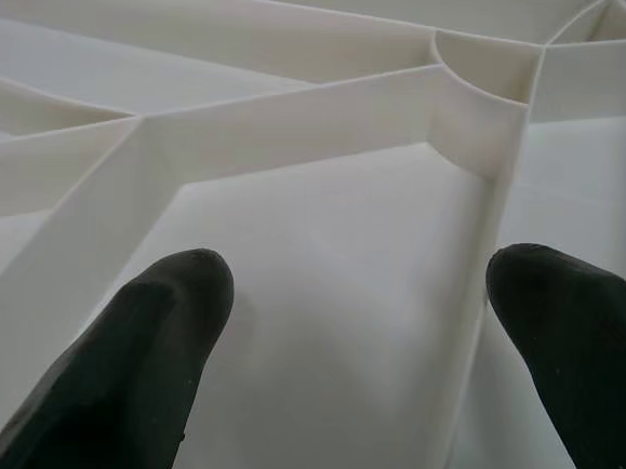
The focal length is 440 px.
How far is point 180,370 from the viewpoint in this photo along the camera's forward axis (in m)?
0.072

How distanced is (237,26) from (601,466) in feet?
0.641

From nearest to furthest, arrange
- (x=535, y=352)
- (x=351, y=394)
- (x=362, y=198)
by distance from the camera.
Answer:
(x=535, y=352) → (x=351, y=394) → (x=362, y=198)

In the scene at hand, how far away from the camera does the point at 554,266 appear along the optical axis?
0.264 feet

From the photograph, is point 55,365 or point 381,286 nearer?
point 55,365

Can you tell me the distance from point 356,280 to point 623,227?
8.7 cm

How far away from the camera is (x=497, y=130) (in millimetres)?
139

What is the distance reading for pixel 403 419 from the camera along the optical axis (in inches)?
4.04

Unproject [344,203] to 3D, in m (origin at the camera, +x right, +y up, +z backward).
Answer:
(0.011, 0.010, -0.150)

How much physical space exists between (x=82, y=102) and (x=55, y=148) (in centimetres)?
3.2

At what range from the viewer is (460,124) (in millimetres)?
148

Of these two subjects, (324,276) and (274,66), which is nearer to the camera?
(324,276)

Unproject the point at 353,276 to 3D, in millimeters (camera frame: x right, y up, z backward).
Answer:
(12, -13, -136)

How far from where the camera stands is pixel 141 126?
0.477ft

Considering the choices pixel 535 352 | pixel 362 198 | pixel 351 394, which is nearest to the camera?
pixel 535 352

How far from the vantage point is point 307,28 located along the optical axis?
0.184 metres

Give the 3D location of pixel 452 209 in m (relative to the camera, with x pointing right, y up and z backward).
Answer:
(0.047, 0.008, -0.148)

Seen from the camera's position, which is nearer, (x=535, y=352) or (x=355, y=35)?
(x=535, y=352)

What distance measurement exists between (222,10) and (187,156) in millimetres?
81

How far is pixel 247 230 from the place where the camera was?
151mm

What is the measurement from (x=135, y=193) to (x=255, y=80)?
81 mm

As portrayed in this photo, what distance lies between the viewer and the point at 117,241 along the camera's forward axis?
0.468ft

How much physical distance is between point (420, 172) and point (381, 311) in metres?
0.058
